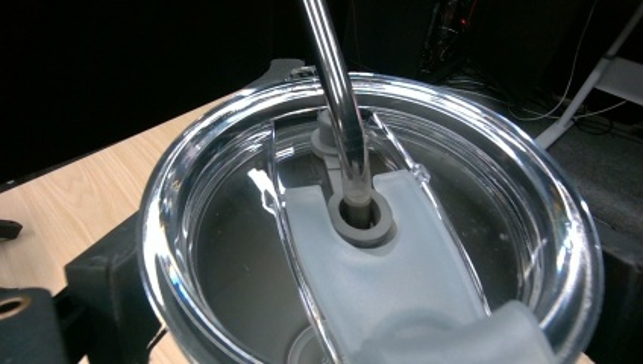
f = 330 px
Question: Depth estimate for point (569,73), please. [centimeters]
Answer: 163.2

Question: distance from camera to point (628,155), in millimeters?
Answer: 1513

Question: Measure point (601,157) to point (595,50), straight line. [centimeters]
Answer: 48.7

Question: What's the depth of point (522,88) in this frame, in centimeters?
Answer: 154.9

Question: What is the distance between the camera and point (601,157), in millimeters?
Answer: 1501

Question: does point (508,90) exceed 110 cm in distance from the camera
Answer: yep

